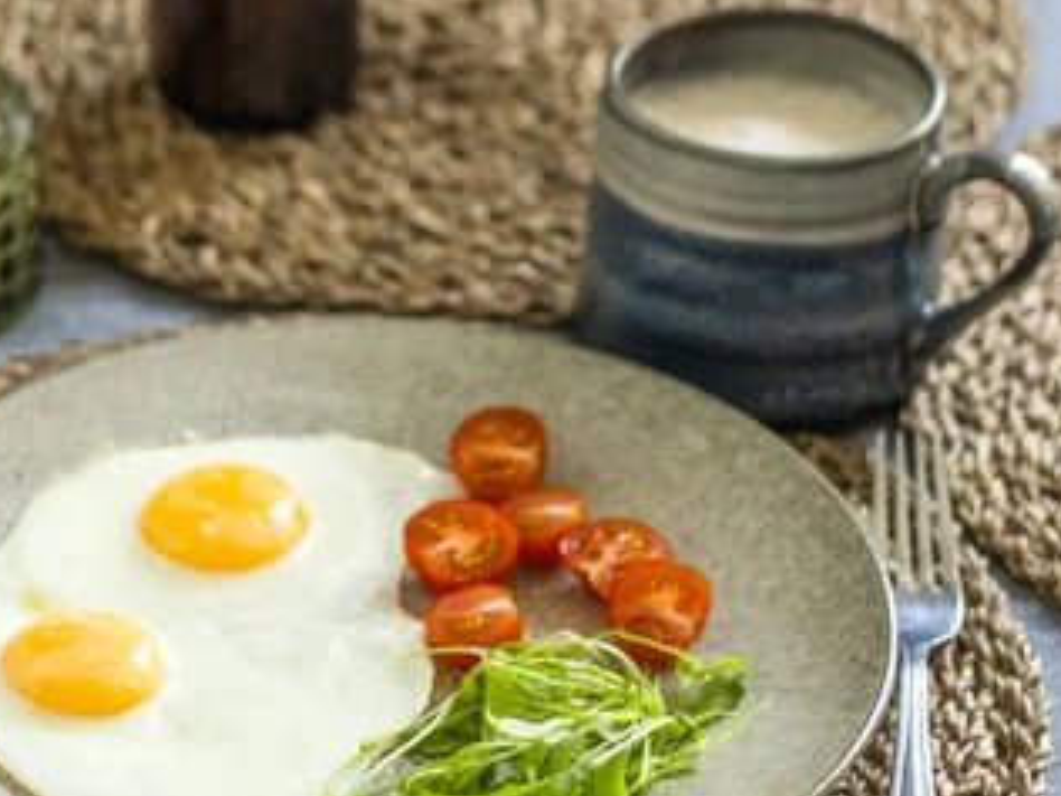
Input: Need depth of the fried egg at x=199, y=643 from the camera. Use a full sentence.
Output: From the lens, the fried egg at x=199, y=643 is about 104.6 centimeters away.
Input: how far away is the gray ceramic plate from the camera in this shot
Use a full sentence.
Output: The gray ceramic plate sits 115.5 centimeters from the camera.
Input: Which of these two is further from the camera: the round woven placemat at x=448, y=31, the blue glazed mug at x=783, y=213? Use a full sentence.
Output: Of the round woven placemat at x=448, y=31 and the blue glazed mug at x=783, y=213, the more distant from the viewpoint is the round woven placemat.
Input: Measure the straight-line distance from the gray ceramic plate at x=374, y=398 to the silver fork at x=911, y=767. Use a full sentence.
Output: The real-world distance between the gray ceramic plate at x=374, y=398 and the silver fork at x=911, y=767 is approximately 20.6 centimeters.
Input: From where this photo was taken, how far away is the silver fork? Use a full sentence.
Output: The scene depth at the silver fork is 102.1 centimeters.
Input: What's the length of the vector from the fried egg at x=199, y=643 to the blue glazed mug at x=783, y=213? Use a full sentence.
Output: The segment joining the fried egg at x=199, y=643 and the blue glazed mug at x=783, y=213 has a length of 20.6 centimeters.
